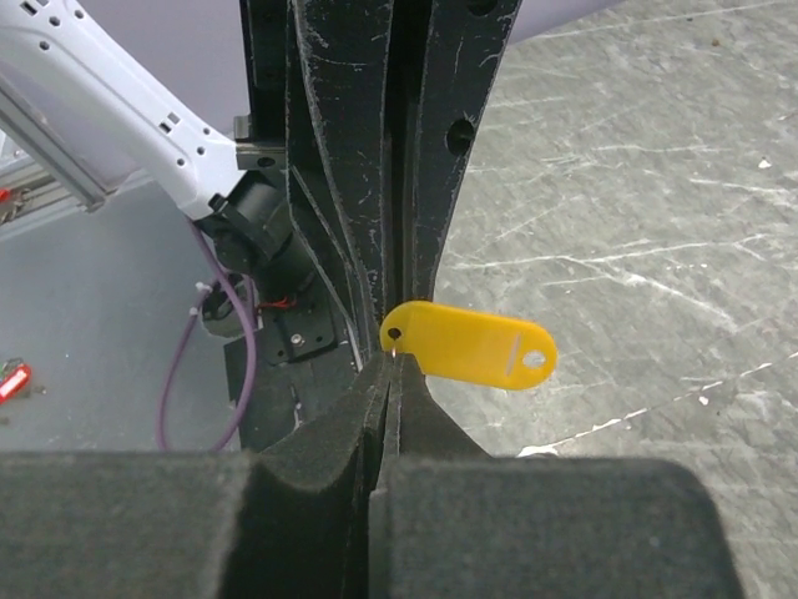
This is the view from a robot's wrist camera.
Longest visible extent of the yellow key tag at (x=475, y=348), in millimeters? I make the yellow key tag at (x=475, y=348) about 49 millimeters.
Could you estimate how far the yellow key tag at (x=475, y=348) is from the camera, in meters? The yellow key tag at (x=475, y=348) sits about 0.146 meters away.
